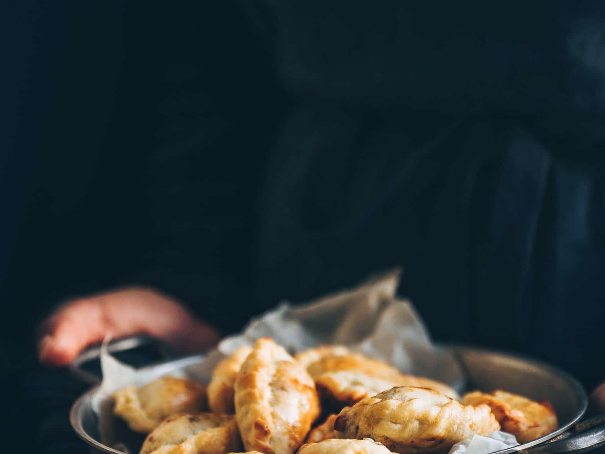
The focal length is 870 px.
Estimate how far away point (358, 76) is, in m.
0.608
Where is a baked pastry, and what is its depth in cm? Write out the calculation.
Location: (414, 421)
Edge pixels: (337, 419), (498, 424)
Span in pixels = sqrt((498 - 337)^2 + (424 - 419)^2) = 161 px
Actual span ≈ 8.0 cm
Depth = focal length * actual span / span in pixels = 870 * 8.0 / 161 = 43.2 cm
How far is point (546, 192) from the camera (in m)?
0.591
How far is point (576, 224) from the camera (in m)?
0.590
